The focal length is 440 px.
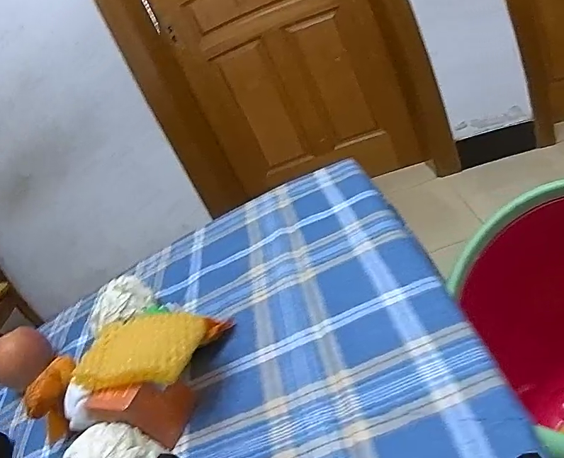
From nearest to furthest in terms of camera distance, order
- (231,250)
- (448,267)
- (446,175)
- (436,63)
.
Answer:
1. (231,250)
2. (448,267)
3. (436,63)
4. (446,175)

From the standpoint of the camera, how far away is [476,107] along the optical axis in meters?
1.51

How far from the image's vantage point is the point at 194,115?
66.86 inches

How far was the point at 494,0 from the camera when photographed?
51.66 inches

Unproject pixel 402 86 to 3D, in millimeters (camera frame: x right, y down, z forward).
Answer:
(456, -601, 1663)

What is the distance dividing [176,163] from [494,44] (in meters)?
1.26

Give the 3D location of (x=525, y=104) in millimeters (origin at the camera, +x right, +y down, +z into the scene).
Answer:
(914, -548, 1484)

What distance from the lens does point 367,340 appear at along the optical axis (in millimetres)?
235

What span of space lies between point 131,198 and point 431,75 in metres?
1.22

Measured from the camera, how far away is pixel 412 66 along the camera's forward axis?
1452 mm

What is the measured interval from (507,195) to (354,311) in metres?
1.30

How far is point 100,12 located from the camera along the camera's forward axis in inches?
53.48

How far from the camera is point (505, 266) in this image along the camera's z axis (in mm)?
324

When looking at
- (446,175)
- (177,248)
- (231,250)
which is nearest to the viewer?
(231,250)

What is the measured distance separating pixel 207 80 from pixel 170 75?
0.594 feet

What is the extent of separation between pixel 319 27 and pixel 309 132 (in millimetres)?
453

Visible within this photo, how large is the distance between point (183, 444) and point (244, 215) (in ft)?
0.96

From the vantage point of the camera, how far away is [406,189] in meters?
1.66

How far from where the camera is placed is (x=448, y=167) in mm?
1621

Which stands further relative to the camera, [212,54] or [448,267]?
[212,54]

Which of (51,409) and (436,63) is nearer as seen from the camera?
(51,409)

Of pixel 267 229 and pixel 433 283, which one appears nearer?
pixel 433 283

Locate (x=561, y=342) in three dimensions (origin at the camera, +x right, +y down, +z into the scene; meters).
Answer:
(0.281, 0.102, 0.363)
